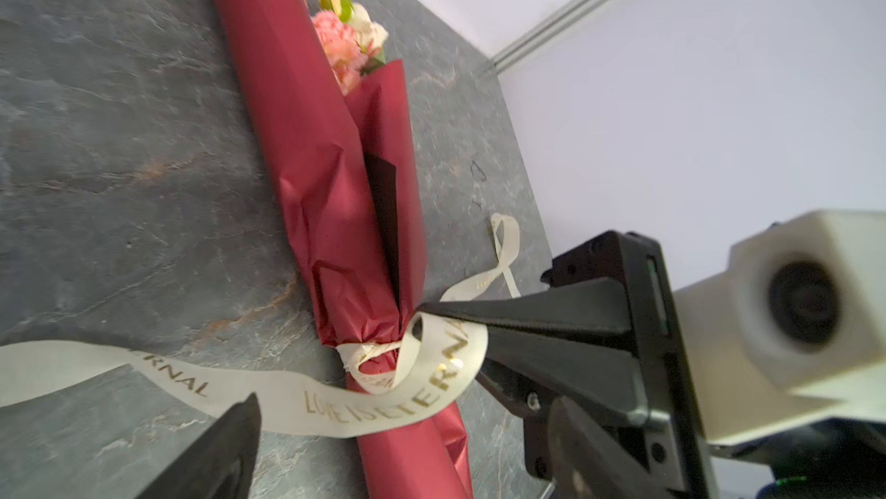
Operator: How far off is the cream printed fabric ribbon at [9, 374] from the hand's fingertips? Roughly is fine. Answer in a sentence.
Robot: The distance from the fingertips to the cream printed fabric ribbon at [9, 374] is 181 mm.
